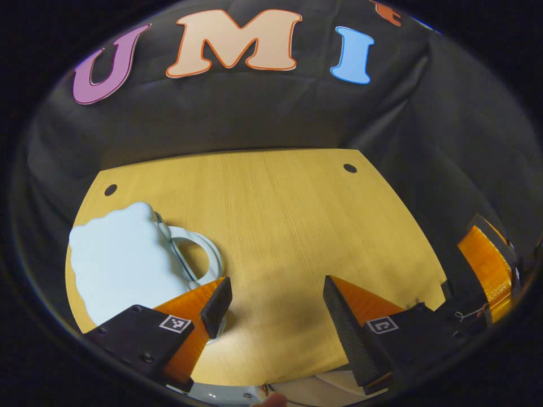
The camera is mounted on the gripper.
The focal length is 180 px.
Query: Looking at this photo, what's the depth of the spot at pixel (340, 218)?
Result: Approximately 464 millimeters.
Query: What's the camera depth reading for the spot at pixel (200, 252)?
Result: The camera is 356 millimeters from the spot at pixel (200, 252).
Query: Let me know the depth of the spot at pixel (336, 309).
Result: 97 millimeters.
Query: Could you check which is nearer to the camera, the spot at pixel (248, 277) or the spot at pixel (315, 96)?
Result: Should be the spot at pixel (248, 277).
